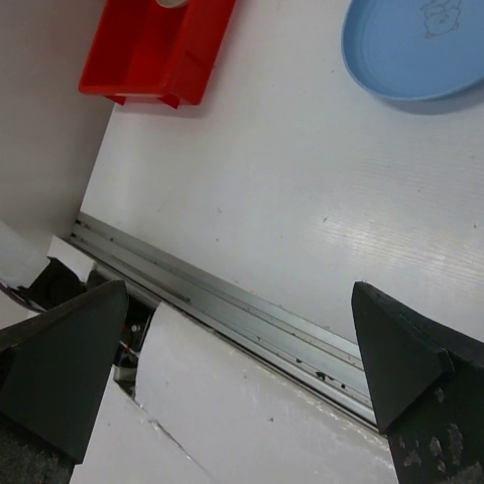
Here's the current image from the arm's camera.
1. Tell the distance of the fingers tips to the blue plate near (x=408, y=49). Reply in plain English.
Estimated at 36.6 cm.
